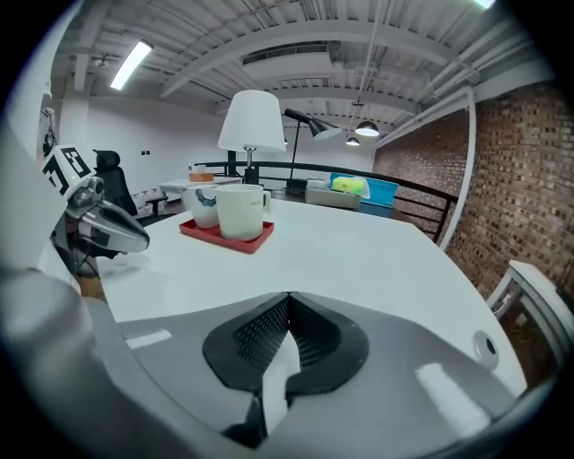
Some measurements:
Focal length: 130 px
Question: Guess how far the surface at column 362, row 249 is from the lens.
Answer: 261 millimetres from the camera.

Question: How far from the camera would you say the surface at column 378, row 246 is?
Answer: Estimated at 278 millimetres.

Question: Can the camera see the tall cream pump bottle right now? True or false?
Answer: false

